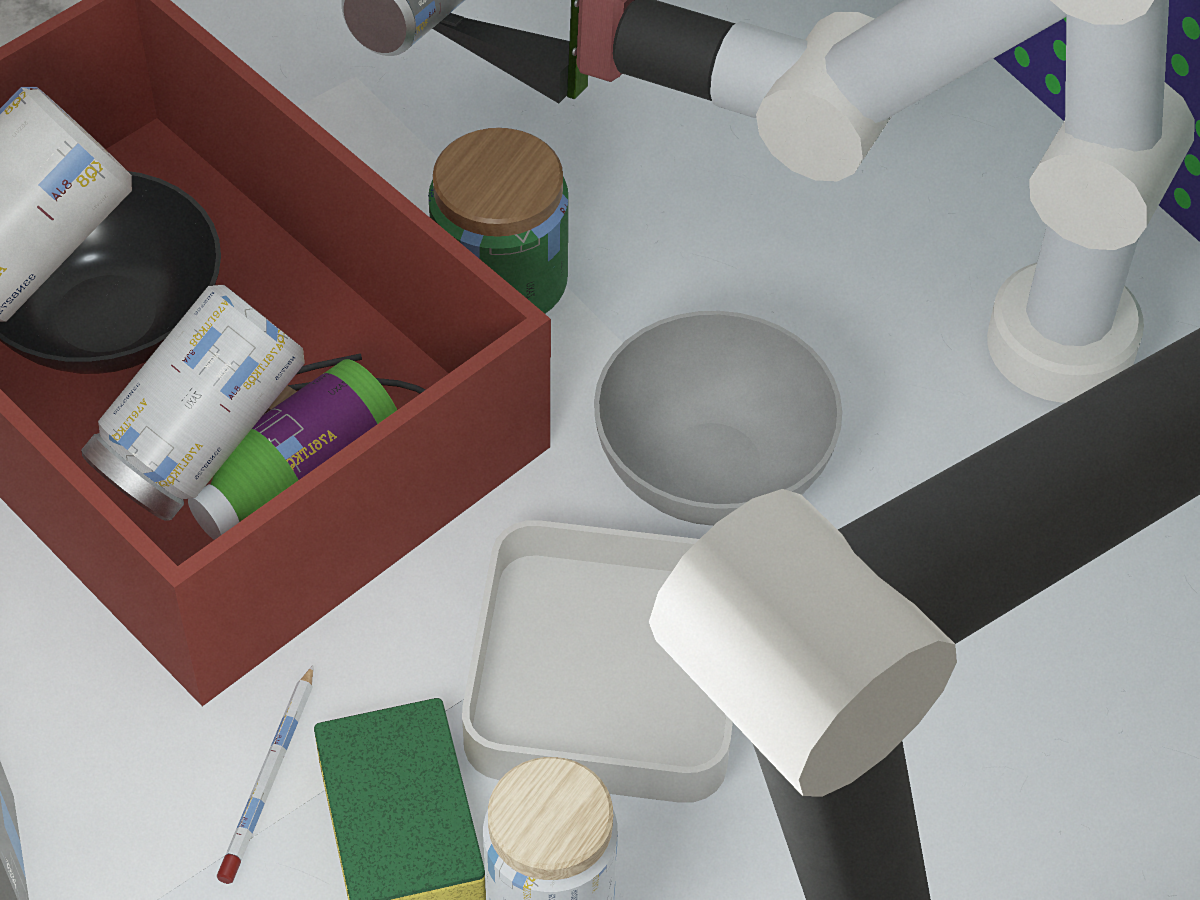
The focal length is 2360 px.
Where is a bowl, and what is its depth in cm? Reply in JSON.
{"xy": [121, 285], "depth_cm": 146.3}
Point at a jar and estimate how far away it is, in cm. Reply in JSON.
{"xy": [507, 208], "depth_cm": 138.3}
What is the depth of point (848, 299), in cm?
147.6
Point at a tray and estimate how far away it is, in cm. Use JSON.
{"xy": [588, 665], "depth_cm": 131.2}
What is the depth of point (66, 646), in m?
1.32
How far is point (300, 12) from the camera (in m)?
1.62
